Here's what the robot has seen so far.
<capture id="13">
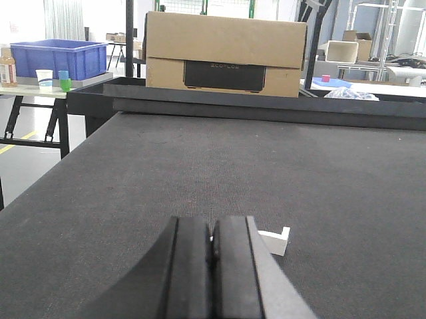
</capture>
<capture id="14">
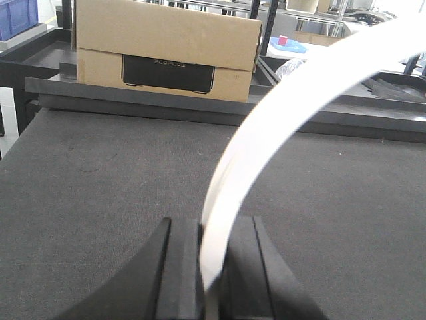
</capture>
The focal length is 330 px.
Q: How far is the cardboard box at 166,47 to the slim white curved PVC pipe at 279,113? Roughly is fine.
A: 80 cm
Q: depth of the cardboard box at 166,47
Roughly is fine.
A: 84 cm
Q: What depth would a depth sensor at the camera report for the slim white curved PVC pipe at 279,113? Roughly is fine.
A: 8 cm
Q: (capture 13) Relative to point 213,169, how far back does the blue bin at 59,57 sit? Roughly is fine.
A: 88 cm
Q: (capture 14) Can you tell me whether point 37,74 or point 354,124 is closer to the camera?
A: point 354,124
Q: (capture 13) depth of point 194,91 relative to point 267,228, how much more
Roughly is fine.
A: 52 cm
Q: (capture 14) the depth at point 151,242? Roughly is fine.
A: 9 cm
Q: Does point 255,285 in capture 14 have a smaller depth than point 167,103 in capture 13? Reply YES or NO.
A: YES
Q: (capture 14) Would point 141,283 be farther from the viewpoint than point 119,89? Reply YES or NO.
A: NO
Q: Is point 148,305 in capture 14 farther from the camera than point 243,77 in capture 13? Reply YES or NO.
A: NO
